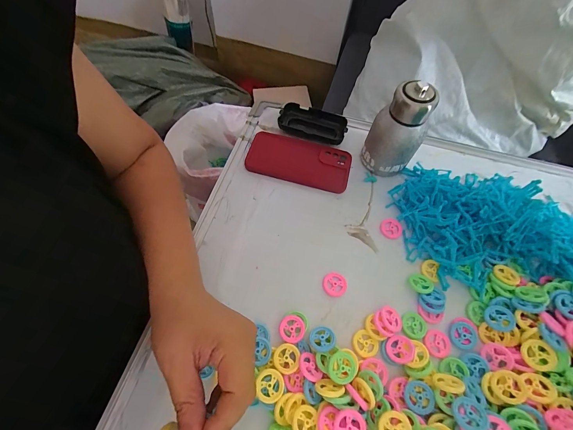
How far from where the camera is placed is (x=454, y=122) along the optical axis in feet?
1.939

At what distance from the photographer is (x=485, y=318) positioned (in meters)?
0.333

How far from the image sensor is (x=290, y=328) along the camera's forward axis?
31.9 centimetres

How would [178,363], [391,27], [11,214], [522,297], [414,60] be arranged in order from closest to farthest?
[178,363]
[522,297]
[11,214]
[414,60]
[391,27]

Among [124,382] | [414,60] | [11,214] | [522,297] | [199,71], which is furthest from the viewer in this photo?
[199,71]

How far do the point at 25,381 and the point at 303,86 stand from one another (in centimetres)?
116.3

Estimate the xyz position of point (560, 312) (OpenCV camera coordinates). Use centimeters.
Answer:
(31.9, 11.4, 32.1)

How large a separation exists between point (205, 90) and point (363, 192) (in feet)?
2.798

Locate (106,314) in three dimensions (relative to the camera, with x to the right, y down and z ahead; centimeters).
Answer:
(-29.3, 16.2, 44.9)

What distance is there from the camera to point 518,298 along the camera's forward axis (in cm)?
33.1

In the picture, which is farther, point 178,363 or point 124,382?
point 124,382

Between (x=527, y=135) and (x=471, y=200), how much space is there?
0.409 meters

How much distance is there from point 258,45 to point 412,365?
117.8 cm

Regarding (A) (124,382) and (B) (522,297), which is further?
(B) (522,297)

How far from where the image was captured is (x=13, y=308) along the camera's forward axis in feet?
1.301

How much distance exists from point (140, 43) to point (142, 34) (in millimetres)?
69

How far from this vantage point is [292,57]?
3.533 feet

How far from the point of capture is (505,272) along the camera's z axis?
35.4 cm

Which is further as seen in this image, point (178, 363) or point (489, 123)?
point (489, 123)

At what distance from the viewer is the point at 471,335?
32.4 cm

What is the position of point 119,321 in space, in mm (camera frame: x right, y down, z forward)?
(-274, 174, 453)

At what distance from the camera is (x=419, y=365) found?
11.69 inches

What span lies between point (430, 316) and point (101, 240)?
51.2 centimetres
